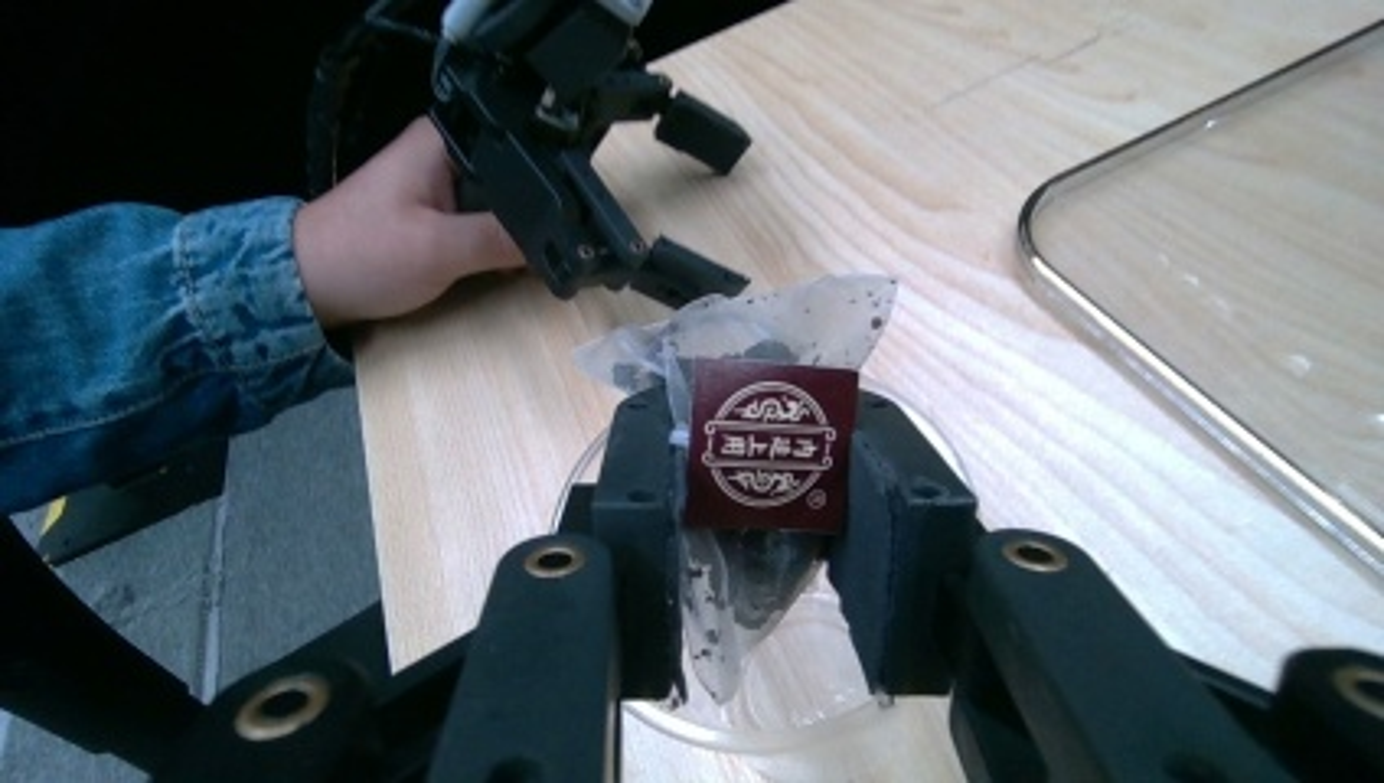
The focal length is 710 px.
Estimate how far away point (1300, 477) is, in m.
0.19
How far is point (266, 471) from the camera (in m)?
1.18
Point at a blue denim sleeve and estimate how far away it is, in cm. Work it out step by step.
Pixel: (155, 321)
Edge pixels: (104, 208), (178, 448)
Apparent size = √((178 − 104)² + (448 − 208)²) = 251 px
True size ≈ 9.7 cm
Distance from the camera = focal length × true size / apparent size = 710 × 9.7 / 251 = 27.4 cm
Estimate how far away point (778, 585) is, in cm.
9.8
